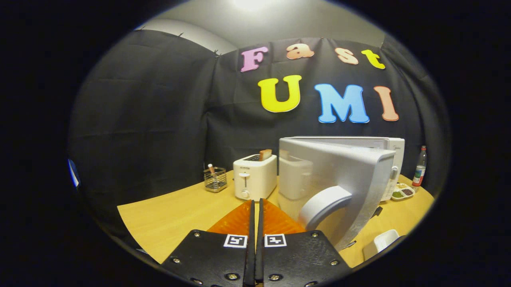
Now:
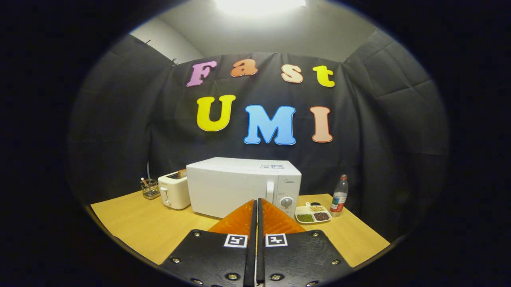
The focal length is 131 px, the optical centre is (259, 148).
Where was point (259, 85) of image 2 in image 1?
[320, 66]
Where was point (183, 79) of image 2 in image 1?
[235, 65]
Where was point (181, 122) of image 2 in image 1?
[244, 106]
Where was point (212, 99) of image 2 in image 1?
[275, 80]
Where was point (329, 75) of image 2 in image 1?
[377, 58]
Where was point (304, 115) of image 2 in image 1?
[370, 94]
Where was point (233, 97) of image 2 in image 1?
[298, 77]
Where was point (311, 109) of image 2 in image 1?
[375, 88]
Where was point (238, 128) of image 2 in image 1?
[309, 108]
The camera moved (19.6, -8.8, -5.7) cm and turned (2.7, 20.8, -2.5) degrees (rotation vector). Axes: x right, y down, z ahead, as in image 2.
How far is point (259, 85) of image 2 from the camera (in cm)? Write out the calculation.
Same point in image 1: (320, 66)
Lens distortion: too large to triangulate
Estimated depth ≈ 88.8 cm
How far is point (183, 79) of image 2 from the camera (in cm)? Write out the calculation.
Same point in image 1: (235, 65)
Lens distortion: too large to triangulate
Estimated depth ≈ 89.8 cm
